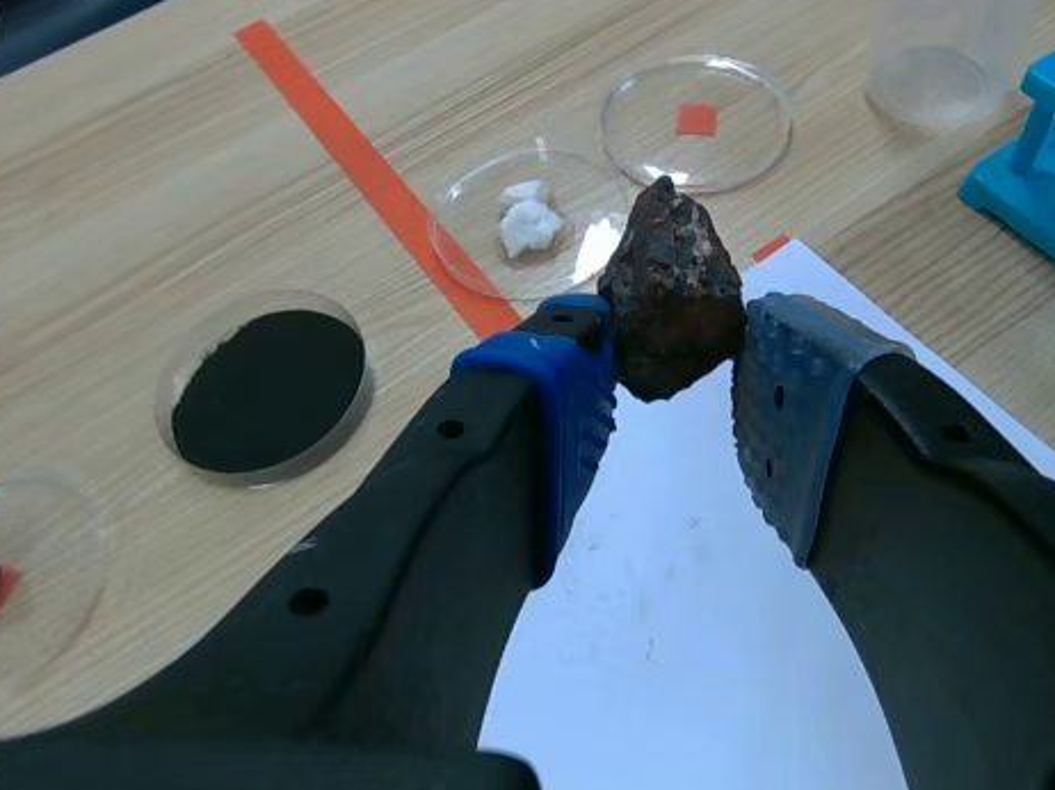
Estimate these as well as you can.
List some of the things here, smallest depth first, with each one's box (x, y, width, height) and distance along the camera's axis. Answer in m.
clear petri dish: [155, 290, 217, 196], 0.365 m
black powder: [171, 311, 194, 164], 0.365 m
white chunk: [500, 199, 62, 61], 0.390 m
white chunk: [500, 180, 50, 28], 0.404 m
clear petri dish: [429, 144, 201, 157], 0.412 m
clear petri dish: [601, 55, 191, 139], 0.435 m

